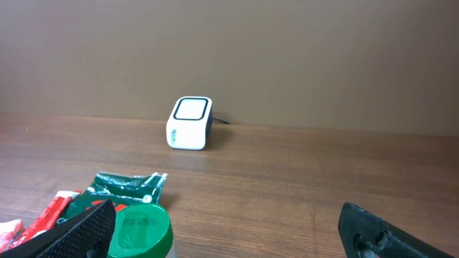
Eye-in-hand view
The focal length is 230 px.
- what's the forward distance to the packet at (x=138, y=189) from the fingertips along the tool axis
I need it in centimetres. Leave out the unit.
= 22.0
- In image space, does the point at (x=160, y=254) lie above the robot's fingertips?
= no
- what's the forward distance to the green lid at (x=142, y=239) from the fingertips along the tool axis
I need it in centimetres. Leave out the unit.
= 8.0
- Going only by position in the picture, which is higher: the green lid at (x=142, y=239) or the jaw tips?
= the jaw tips
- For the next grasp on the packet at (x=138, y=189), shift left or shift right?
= left
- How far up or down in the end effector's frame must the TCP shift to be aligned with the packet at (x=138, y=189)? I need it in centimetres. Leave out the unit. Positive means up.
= -16.8
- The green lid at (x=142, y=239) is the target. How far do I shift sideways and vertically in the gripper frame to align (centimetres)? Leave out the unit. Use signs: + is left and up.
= [7.9, -11.1]
